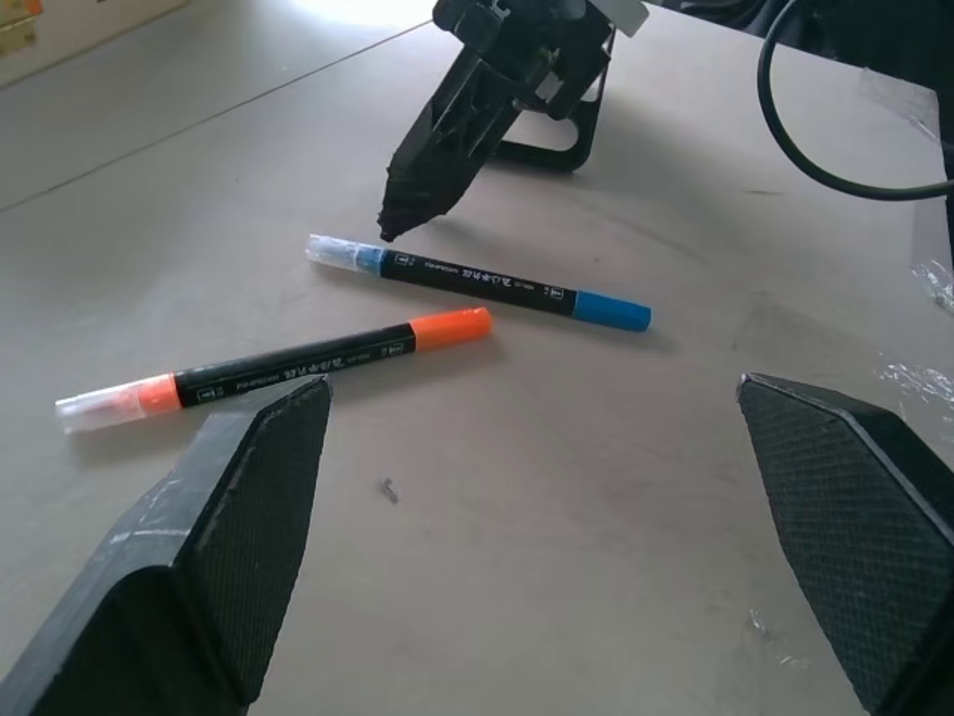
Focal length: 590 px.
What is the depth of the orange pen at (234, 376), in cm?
19.0
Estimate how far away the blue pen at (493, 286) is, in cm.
24.0
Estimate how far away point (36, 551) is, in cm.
14.6
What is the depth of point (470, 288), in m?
0.240
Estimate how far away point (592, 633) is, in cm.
15.5
